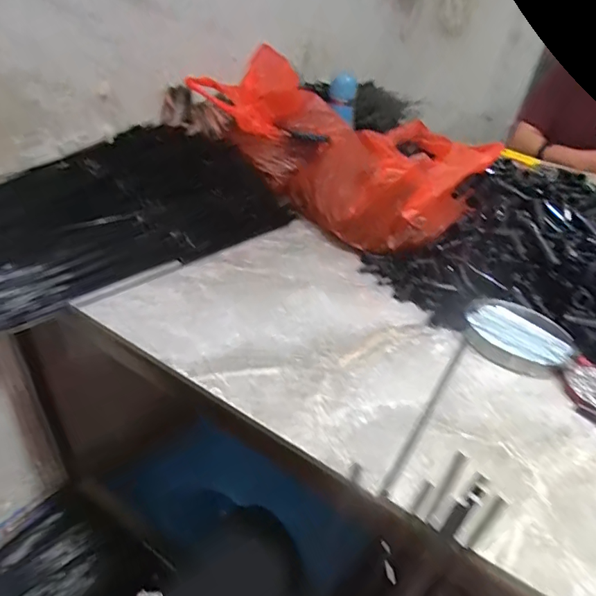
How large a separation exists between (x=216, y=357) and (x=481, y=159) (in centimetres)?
46.9

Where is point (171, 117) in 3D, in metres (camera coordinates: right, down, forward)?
(-0.233, -0.332, 0.829)

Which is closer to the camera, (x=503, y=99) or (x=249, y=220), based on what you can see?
(x=249, y=220)

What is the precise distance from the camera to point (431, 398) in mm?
500

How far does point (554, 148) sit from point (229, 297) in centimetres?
113.0

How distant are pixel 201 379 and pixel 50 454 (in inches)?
25.98

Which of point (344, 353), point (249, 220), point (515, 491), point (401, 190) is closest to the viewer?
point (515, 491)

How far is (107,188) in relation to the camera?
26.55 inches

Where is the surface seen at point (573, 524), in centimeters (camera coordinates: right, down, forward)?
(24.3, 20.0, 39.7)

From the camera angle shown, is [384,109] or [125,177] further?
[384,109]

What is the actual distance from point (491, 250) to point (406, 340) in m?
0.214

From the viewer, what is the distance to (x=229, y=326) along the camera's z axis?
0.561m

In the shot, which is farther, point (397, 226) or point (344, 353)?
point (397, 226)

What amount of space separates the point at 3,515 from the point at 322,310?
81.9 centimetres

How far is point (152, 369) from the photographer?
1.969 ft

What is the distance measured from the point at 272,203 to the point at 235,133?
0.529 ft

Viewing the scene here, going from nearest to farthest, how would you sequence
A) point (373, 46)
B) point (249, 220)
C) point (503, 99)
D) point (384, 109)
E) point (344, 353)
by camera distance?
point (344, 353) → point (249, 220) → point (384, 109) → point (373, 46) → point (503, 99)

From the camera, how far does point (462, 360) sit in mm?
553

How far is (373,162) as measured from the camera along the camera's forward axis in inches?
29.79

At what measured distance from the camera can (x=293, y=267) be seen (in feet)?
2.252

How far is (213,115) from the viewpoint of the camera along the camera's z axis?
2.811ft

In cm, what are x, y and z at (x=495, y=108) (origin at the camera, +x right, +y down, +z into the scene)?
(77.7, -74.4, 176.8)

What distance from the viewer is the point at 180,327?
1.815ft
